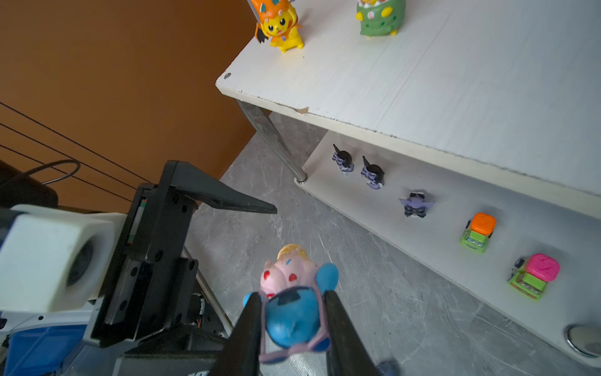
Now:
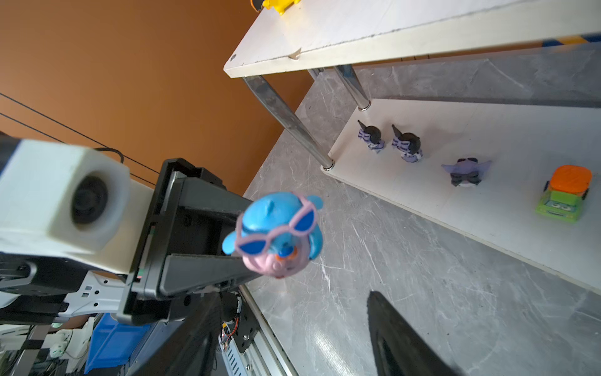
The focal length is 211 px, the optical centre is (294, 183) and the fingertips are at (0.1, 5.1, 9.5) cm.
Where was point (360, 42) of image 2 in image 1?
[363, 130]
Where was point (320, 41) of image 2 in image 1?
[327, 111]
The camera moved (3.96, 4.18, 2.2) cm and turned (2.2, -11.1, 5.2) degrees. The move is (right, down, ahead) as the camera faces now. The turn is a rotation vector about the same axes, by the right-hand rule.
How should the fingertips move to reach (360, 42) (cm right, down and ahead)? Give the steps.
Same point in image 1: (363, 130)
Lens distortion: small
Corrected for the turn = (363, 130) rotated by (-2.2, 11.1, -5.2) degrees = (406, 126)
Disparity in y = 126 - 42 = 84 px
Pixels from centre = 126 - 183 = -57 px
Depth = (focal length * move down - pixels from centre * move ahead) / disparity = (211 * 4.18 - (-57) * 2.2) / 84 = (881.98 - (-125.4)) / 84 = 1007.38 / 84 = 12.0 cm
Right of the camera ~ 3.8 cm
Down from the camera ~ -7.5 cm
From the fingertips = (right, down, depth) - fingertips = (3.8, -7.5, 12.0) - (0.1, 5.1, 9.5) = (3.7, -12.6, 2.5) cm
If I closed now, would that point be between the fingertips? no
